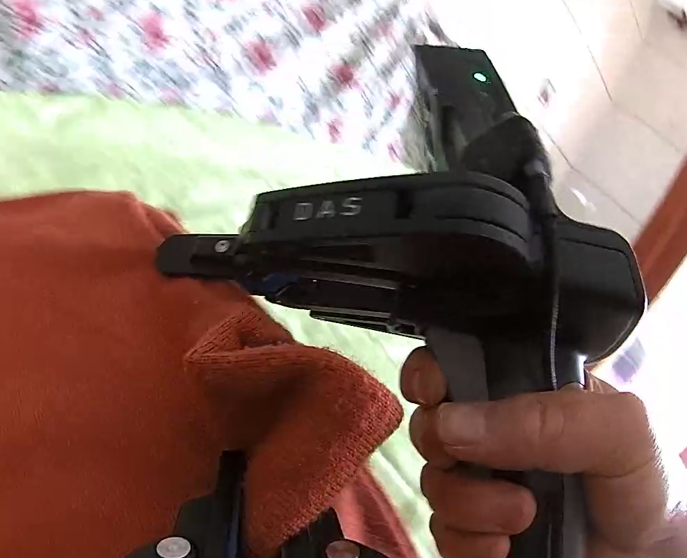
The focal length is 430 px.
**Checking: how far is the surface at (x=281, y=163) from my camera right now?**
507 millimetres

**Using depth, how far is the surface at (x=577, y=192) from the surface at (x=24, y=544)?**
1986 millimetres

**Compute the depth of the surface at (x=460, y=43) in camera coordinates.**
758 millimetres

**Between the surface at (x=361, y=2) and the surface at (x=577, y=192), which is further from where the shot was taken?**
The surface at (x=577, y=192)

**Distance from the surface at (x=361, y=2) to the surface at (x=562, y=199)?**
1469 millimetres

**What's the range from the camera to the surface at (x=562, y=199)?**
1696 millimetres

